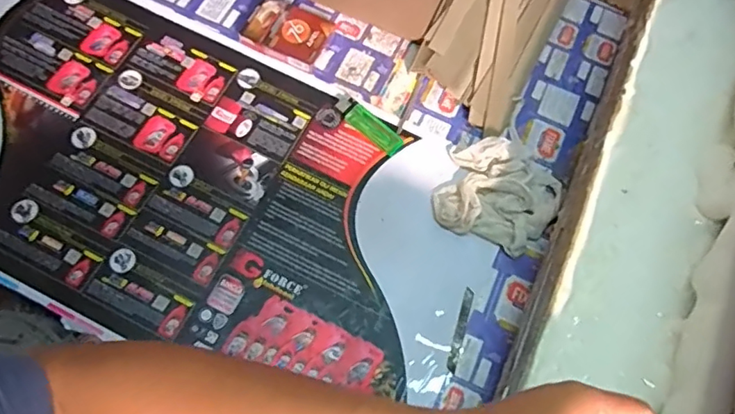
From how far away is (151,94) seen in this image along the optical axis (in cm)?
57.6

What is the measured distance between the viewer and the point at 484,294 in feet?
1.714

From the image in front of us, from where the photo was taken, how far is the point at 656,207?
1.498 feet

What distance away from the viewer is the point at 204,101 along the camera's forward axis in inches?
22.70

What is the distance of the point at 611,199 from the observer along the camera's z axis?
0.453 m

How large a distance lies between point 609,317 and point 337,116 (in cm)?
32.6

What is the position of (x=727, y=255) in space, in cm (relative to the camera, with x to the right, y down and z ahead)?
(27.0, 3.7, 40.3)

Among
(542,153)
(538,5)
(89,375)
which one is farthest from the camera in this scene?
(538,5)

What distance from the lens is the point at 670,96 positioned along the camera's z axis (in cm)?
50.0

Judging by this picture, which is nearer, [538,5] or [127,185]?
[127,185]

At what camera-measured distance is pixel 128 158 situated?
1.790 ft

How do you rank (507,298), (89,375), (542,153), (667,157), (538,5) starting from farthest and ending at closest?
(538,5)
(542,153)
(507,298)
(667,157)
(89,375)

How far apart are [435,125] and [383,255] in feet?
0.518

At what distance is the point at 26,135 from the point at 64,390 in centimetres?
37.2

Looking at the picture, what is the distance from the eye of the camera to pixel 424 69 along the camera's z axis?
586 millimetres

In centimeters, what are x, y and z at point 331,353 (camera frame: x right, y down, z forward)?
(-3.3, 13.3, 49.0)

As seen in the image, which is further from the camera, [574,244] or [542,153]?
[542,153]

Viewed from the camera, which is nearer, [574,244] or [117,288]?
[574,244]

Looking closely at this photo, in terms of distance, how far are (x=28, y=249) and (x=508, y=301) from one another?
458 mm

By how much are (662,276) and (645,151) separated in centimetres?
11.4

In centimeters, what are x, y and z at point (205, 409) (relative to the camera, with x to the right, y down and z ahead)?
(-8.6, 10.8, 28.6)

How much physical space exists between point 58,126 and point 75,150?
0.118 ft

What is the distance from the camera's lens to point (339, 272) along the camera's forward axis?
0.520 metres
